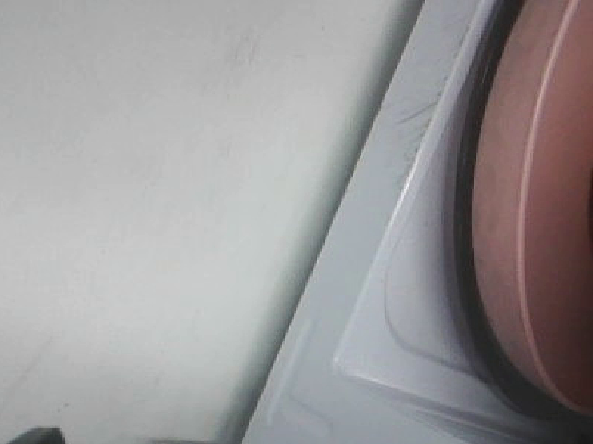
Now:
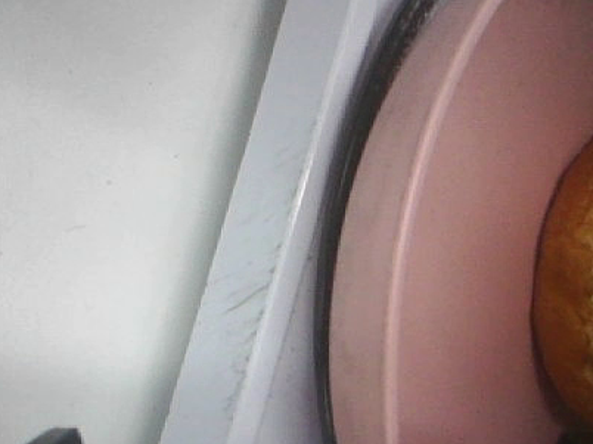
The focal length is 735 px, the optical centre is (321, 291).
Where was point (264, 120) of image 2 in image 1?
out of view
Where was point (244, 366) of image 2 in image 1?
[413, 155]
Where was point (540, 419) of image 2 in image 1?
[586, 250]
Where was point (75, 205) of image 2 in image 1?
[303, 38]
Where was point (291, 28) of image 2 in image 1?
out of view
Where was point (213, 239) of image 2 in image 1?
[376, 84]
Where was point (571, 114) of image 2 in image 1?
out of view
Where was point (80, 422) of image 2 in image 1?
[282, 193]
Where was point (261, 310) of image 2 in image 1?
[429, 120]
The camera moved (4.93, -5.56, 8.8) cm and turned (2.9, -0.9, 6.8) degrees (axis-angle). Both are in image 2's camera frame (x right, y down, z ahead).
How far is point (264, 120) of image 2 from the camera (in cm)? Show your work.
Same point in image 1: out of view, so can't triangulate
Depth by eye ≈ 19.3 cm
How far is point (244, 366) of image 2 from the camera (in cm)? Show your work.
Same point in image 1: (413, 155)
Lens distortion: small
Corrected for the turn = (413, 155) rotated by (-2.9, 0.9, -6.8) degrees = (409, 182)
Disparity in y = 182 - 366 = -184 px
Pixels from centre = 182 - 291 = -109 px
Depth = (focal length · move down - pixels from centre · move ahead) / disparity = (735 · (-5.56) - (-109) · 8.8) / (-184) = (-4086.6 - (-959.2)) / (-184) = -3127.4 / (-184) = 17.0 cm
